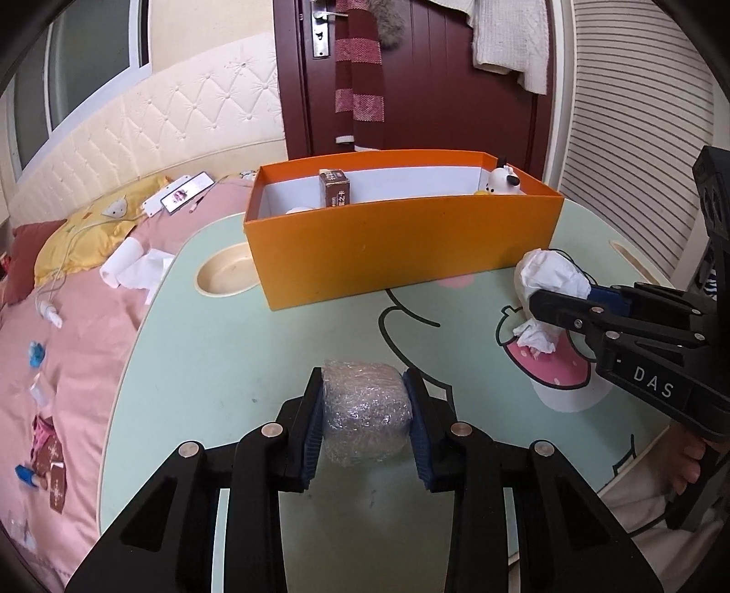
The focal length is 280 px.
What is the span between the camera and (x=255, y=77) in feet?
1.705

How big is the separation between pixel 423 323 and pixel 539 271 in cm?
7.9

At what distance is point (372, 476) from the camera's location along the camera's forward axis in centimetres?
10.8

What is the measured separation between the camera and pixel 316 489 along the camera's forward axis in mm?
104

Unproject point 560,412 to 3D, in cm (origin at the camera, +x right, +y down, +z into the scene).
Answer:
(11.0, 6.0, 12.1)

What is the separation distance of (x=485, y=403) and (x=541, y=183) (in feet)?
0.636

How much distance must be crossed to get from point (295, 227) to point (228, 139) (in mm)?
737

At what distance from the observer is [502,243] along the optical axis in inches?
7.54

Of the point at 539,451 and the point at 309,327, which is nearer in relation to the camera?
the point at 539,451

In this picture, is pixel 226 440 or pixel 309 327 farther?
pixel 309 327

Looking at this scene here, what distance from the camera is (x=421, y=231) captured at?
0.167 m

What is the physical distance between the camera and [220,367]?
0.498 feet

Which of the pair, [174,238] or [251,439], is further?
[174,238]

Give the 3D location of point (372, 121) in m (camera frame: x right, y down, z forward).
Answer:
(0.023, -0.438, 0.564)

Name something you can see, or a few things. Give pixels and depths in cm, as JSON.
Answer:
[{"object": "ball", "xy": [365, 418], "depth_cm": 9.3}, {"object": "orange box", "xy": [402, 247], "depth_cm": 17.2}, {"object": "mint tabletop", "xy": [237, 347], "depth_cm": 16.3}]

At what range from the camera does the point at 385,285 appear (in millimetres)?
191

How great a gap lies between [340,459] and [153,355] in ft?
0.500

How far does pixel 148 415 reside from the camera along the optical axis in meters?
0.125
